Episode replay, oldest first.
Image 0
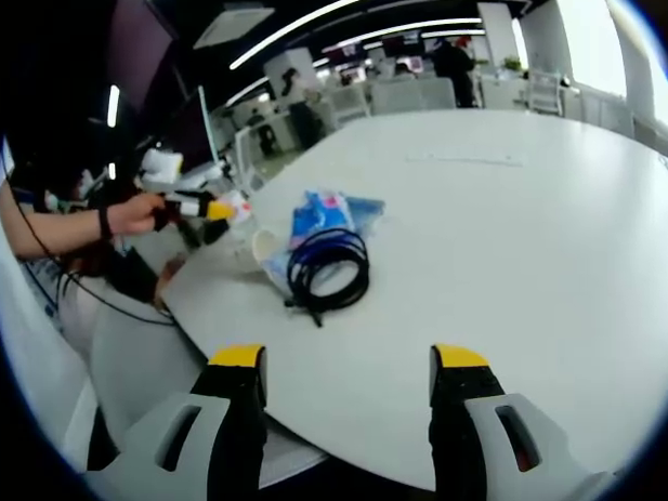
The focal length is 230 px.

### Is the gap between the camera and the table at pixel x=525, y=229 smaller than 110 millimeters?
no

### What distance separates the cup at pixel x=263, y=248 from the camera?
Looks like 365 millimeters.

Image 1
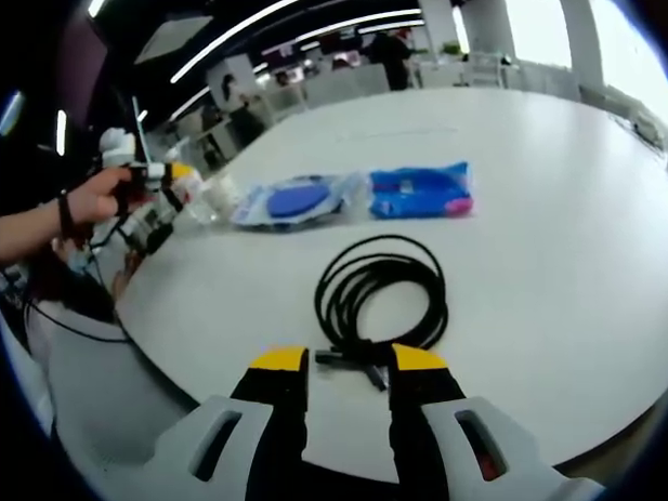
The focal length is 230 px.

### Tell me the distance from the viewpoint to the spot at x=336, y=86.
About 947 millimeters from the camera.

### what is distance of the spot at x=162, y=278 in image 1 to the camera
I'd estimate 349 millimeters.

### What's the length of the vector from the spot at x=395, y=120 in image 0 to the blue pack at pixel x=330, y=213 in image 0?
They're about 708 millimeters apart.

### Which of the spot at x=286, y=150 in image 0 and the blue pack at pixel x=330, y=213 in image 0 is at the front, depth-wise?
The nearer one is the blue pack at pixel x=330, y=213 in image 0.

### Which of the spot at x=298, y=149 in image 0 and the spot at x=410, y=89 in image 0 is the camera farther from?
The spot at x=298, y=149 in image 0 is further away.

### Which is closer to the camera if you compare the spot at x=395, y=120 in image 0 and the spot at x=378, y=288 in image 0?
The spot at x=378, y=288 in image 0, I think.

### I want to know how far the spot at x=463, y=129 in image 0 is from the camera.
570 millimeters from the camera.

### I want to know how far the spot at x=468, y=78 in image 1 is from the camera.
Roughly 1997 millimeters.

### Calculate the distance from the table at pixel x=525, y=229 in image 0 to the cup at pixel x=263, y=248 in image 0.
It's about 409 millimeters.

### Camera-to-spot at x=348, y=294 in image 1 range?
The depth is 203 millimeters.

